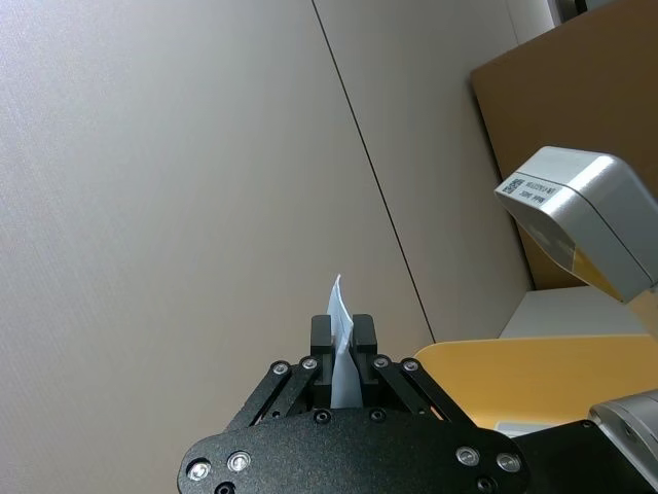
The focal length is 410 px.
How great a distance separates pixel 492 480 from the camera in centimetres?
9.9

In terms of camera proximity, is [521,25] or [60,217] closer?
[60,217]

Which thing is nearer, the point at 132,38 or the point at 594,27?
the point at 132,38

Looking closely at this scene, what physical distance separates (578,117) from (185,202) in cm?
73.0

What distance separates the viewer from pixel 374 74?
1.997ft

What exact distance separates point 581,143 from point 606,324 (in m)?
0.335

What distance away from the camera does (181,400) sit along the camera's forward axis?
1.086ft

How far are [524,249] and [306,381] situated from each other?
0.903 meters

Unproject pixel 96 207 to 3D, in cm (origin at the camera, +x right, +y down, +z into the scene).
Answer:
(-17.8, -3.2, 30.7)

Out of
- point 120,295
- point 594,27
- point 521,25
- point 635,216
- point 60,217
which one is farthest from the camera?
point 521,25

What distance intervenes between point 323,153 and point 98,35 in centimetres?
26.0

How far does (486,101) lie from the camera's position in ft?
2.740

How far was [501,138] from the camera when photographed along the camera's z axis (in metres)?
0.847

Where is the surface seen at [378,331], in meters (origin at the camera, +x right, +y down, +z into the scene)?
(0.066, 0.108, 0.530)

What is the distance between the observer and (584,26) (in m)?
0.681

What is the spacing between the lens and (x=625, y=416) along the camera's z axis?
0.161 meters

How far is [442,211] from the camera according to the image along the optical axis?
0.697m

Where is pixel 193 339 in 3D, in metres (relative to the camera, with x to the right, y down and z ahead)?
(-0.116, 0.078, 0.348)

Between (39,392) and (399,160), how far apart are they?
52.2 centimetres

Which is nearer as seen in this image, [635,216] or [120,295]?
[635,216]

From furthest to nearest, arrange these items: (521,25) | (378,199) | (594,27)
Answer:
1. (521,25)
2. (594,27)
3. (378,199)

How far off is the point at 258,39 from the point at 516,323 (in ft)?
2.248

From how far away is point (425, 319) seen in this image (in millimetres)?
614
